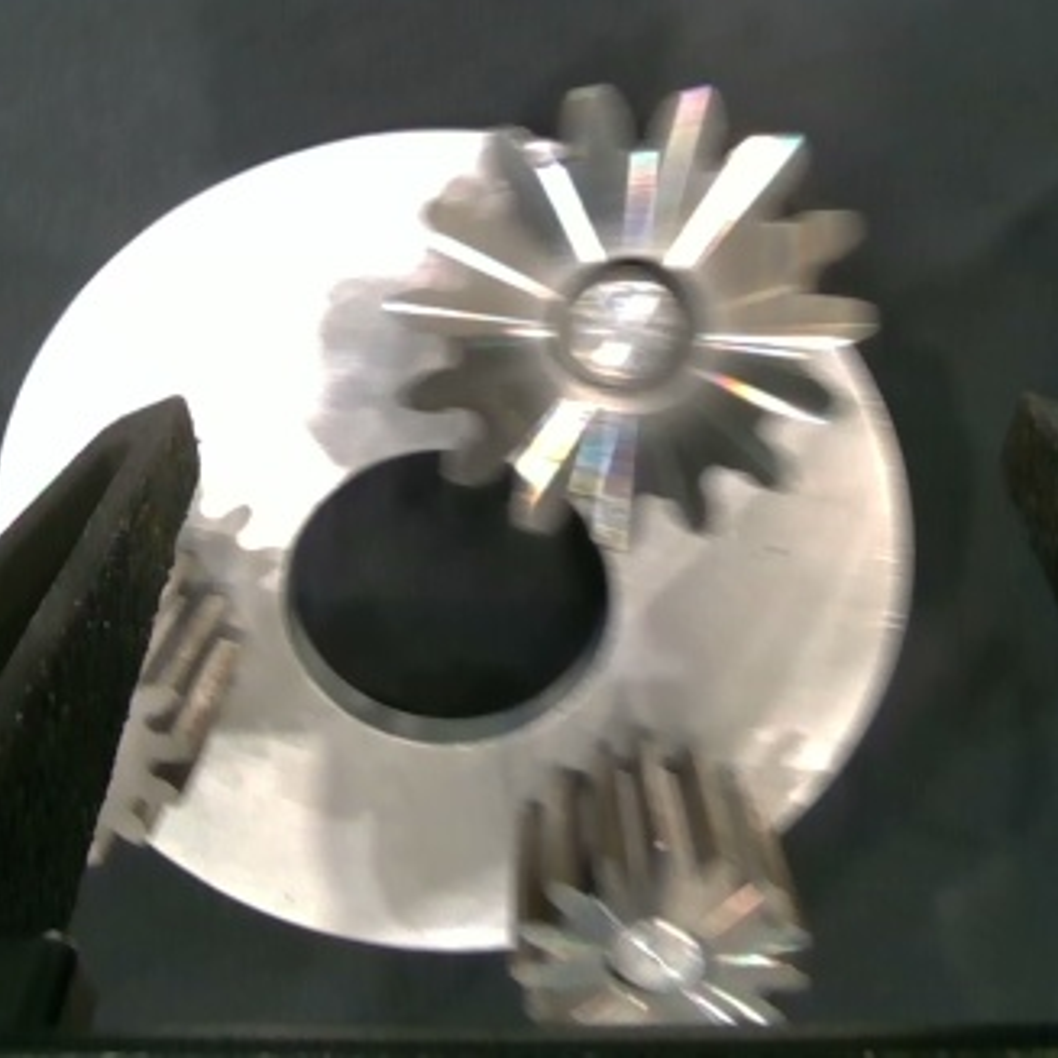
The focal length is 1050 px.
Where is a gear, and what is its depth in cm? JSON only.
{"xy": [635, 318], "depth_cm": 11.4}
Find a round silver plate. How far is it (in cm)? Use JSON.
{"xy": [341, 820], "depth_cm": 17.3}
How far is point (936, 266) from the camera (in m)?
0.147
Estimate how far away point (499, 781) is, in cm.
16.8
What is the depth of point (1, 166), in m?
0.144
